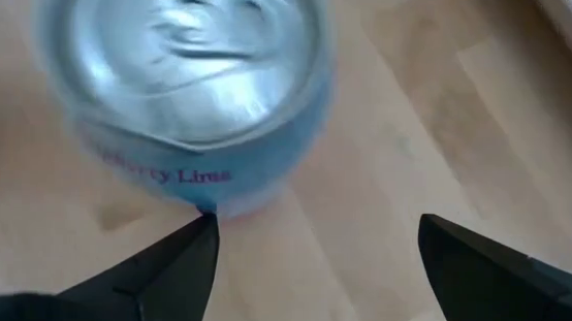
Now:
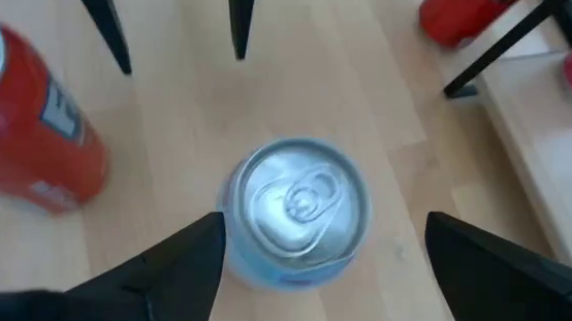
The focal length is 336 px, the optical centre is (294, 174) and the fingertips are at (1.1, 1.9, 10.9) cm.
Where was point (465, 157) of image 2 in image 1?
[469, 10]
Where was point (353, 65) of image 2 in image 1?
out of view
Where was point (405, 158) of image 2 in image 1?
[387, 25]
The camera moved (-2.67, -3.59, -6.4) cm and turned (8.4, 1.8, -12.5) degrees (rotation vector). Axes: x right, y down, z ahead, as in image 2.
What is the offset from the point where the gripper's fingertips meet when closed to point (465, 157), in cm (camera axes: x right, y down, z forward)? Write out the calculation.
In image 1: (469, 10)
Lens distortion: small
Without the rotation = (469, 10) rotated by (-8.4, -1.8, 12.5) degrees = (472, 106)
Shift in y = 106 - 157 = -51 px
Pixels from centre = 106 - 174 = -68 px
Depth = (focal length * move down - pixels from centre * move ahead) / shift = (336 * (-3.59) - (-68) * (-6.4)) / (-51) = (-1206.24 - 435.2) / (-51) = -1641.44 / (-51) = 32.2 cm
Right of the camera = (x - centre x) * depth / focal length = (465 - 294) * 32.2 / 336 = 16.4 cm
Down from the camera = (y - centre y) * depth / focal length = (157 - 174) * 32.2 / 336 = -1.6 cm
Offset = (right, down, depth) - fingertips = (16.4, -1.6, 32.2) - (1.1, 1.9, 10.9) = (15.3, -3.5, 21.3) cm
Is that point where the fingertips would close? no
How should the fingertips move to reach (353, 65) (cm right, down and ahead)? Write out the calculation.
In image 1: out of view, so can't triangulate
Depth: about 31.8 cm
Right of the camera = (x - centre x) * depth / focal length = (353 - 294) * 31.8 / 336 = 5.6 cm
Down from the camera = (y - centre y) * depth / focal length = (65 - 174) * 31.8 / 336 = -10.3 cm
Offset = (right, down, depth) - fingertips = (5.6, -10.3, 31.8) - (1.1, 1.9, 10.9) = (4.5, -12.2, 20.9) cm
Is that point where the fingertips would close? no
